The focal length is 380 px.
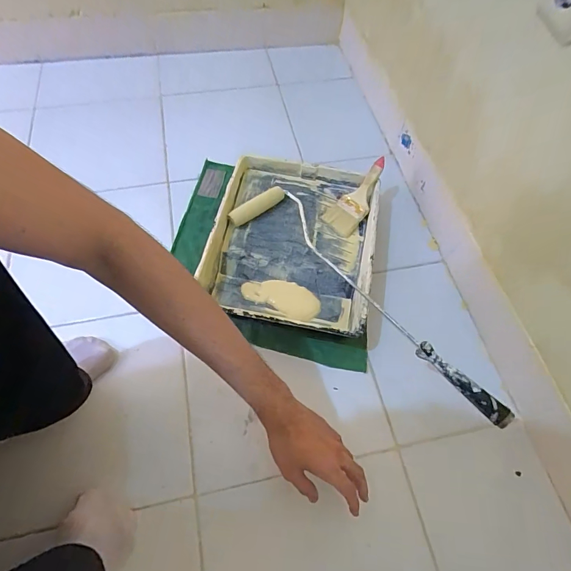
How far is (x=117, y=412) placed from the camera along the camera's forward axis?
0.57 metres

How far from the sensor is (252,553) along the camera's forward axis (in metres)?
0.57

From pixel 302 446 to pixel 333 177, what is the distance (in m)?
0.51

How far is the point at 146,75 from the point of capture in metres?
1.03

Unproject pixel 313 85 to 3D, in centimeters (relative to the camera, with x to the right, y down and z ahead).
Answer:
(7.2, -50.6, 95.0)

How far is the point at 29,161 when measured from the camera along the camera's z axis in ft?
0.94

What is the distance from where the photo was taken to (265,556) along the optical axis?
565 mm

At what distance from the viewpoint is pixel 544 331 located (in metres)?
0.53

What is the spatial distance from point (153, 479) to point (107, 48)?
1.11 metres

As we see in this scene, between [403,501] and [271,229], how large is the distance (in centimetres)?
49.4

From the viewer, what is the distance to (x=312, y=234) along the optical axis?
71.3 centimetres

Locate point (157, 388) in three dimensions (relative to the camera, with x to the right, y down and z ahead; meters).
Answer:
(-0.202, 0.162, 0.594)

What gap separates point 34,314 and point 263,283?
0.38 m

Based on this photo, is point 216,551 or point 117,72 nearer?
point 216,551

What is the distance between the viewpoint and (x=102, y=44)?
1.04 m

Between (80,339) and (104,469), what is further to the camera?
(80,339)

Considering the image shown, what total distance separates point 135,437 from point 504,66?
831 millimetres

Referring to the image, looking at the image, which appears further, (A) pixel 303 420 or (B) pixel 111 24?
(B) pixel 111 24

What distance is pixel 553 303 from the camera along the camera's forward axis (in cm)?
50.6

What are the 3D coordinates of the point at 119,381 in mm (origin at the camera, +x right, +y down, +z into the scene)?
(-264, 152, 597)

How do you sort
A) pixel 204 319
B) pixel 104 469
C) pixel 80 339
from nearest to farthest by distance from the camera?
pixel 204 319 → pixel 104 469 → pixel 80 339

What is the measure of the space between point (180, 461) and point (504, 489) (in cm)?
47.4

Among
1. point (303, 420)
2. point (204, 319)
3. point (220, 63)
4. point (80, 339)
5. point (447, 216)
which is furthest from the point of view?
point (220, 63)
